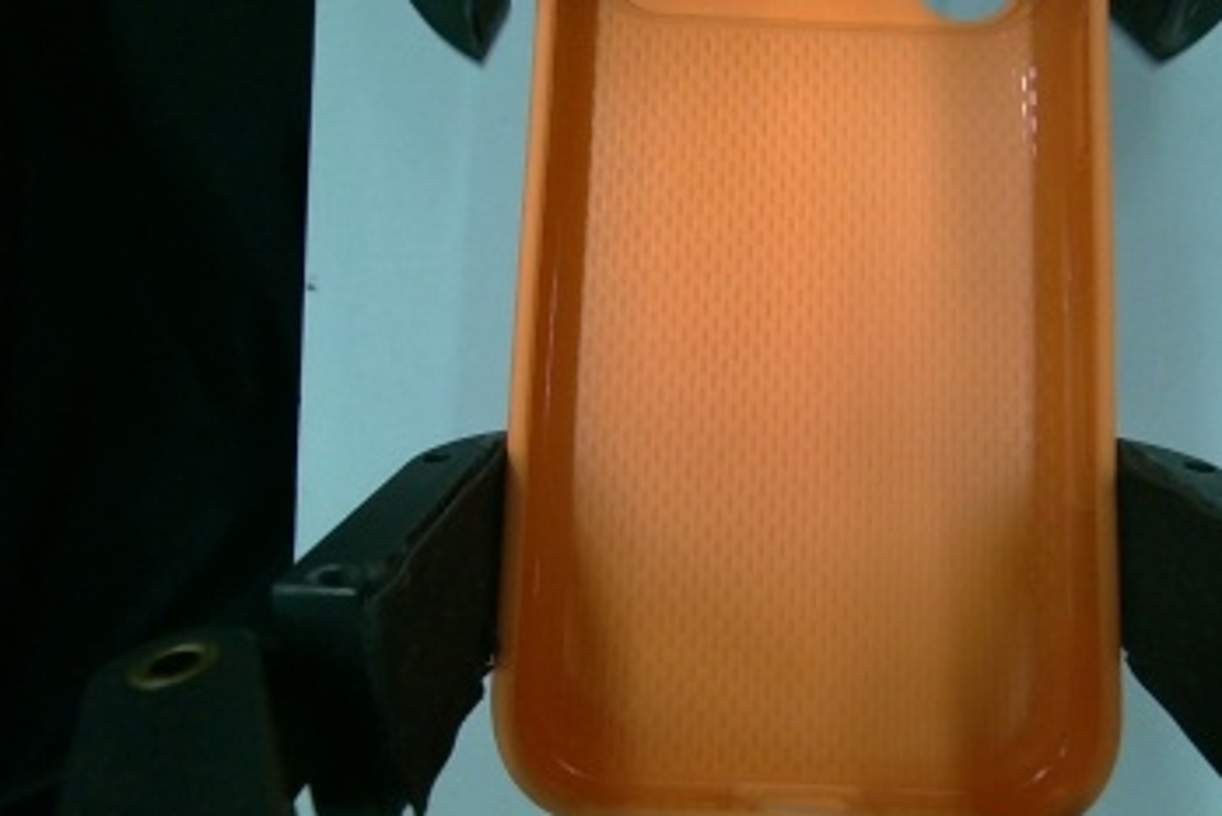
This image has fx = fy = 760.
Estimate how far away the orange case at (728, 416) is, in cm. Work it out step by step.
Real size ≈ 6.8 cm
Endpoints: (512, 416), (1111, 416)
Apparent size = 1111 - 512 = 599 px
Distance = focal length * real size / apparent size = 760 * 6.8 / 599 = 8.6 cm
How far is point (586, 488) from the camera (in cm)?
9.3
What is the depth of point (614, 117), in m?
0.10
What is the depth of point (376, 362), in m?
0.17
